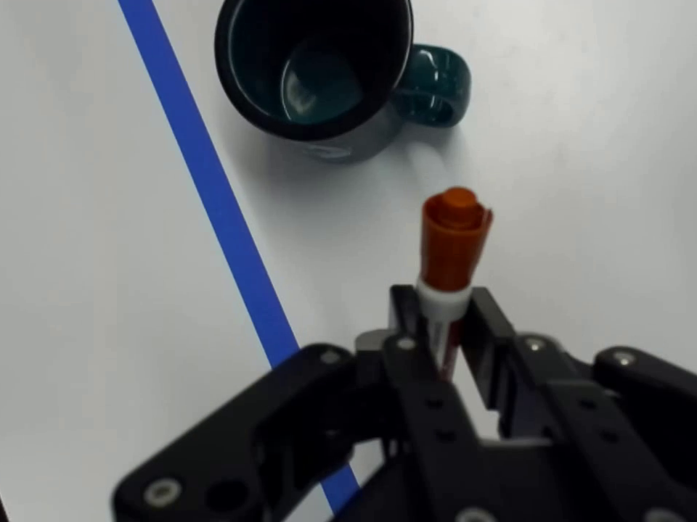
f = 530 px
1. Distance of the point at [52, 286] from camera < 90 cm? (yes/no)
yes
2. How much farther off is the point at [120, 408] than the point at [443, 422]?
about 29.2 cm
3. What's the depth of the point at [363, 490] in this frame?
about 8.6 cm
